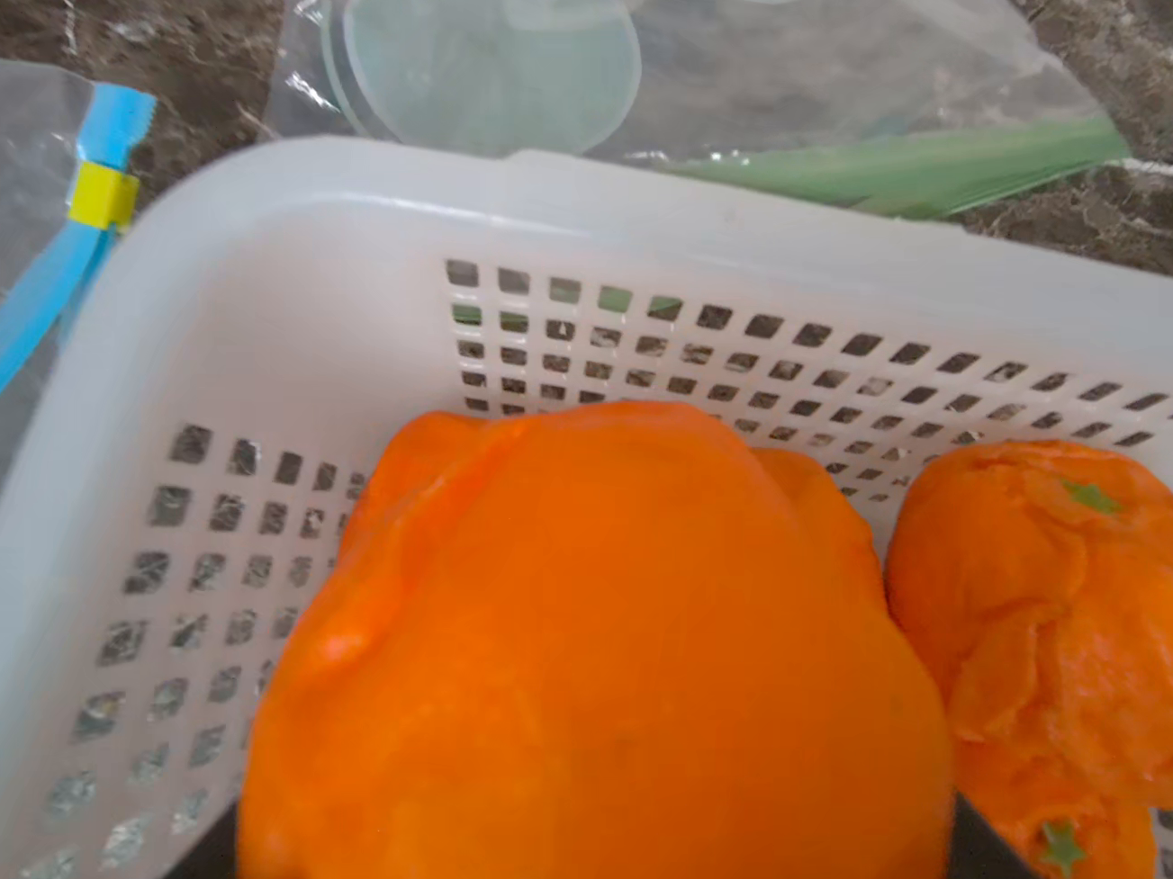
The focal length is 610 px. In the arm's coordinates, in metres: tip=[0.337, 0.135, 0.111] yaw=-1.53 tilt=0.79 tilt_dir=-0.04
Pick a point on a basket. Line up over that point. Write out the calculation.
Basket: pixel (297, 221)
Where the gripper would land: (574, 643)
Gap right in the image ≈ -0.058 m
Gap up in the image ≈ 0.076 m
Image right, in the arm's axes = (cos(yaw), sin(yaw)) = (cos(-1.53), sin(-1.53)) = (0.041, -0.999)
Image up, in the arm's axes = (-sin(yaw), cos(yaw)) = (0.999, 0.041)
Move = gap right * image right + gap up * image up = -0.058 * (0.041, -0.999) + 0.076 * (0.999, 0.041) = (0.074, 0.061) m
Goal = tip + move = (0.337, 0.135) + (0.074, 0.061) = (0.411, 0.196) m
Distance to move = sqrt(0.074^2 + 0.061^2) = 0.096 m
Lined up already (within 0.02 m)? 0.096 >= 0.02, so no
